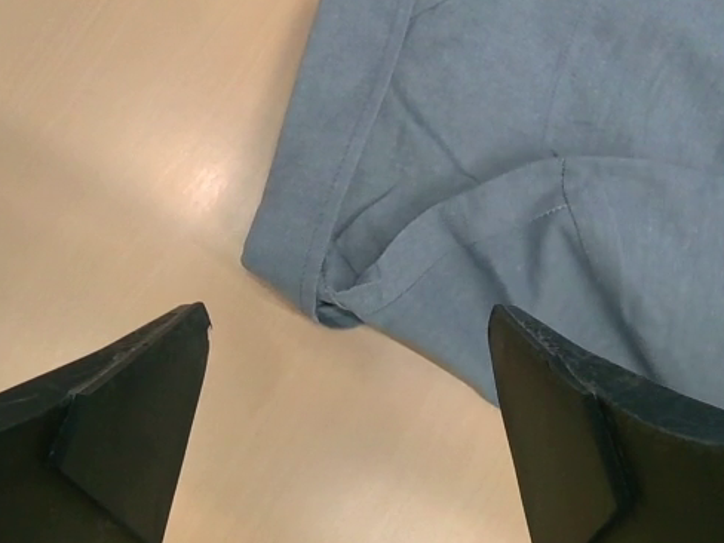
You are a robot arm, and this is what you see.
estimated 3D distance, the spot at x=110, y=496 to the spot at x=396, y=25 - 10 inches
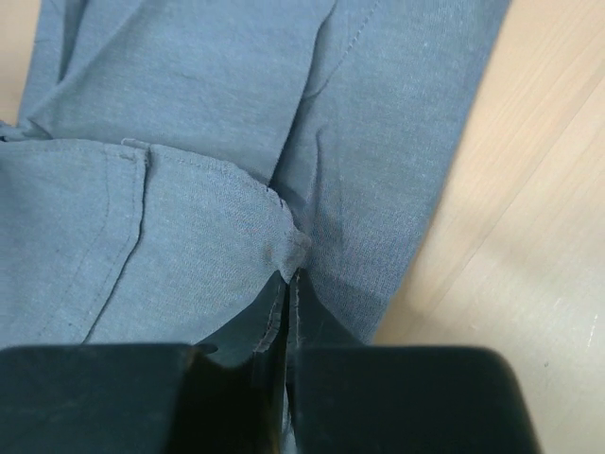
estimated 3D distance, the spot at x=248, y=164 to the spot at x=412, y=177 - 3 inches
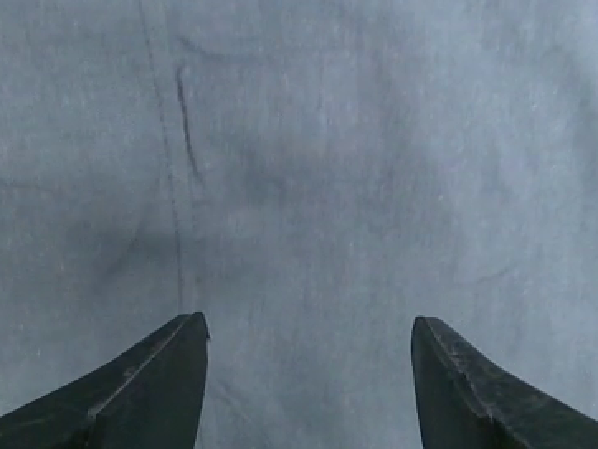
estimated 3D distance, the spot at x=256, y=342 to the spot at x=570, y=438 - 5 inches
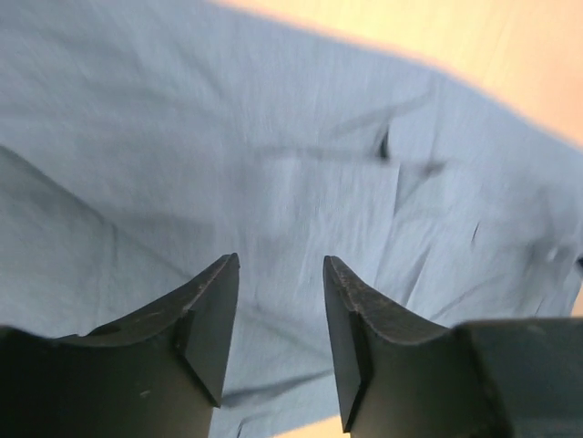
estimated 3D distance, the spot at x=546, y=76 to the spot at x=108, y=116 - 14 inches
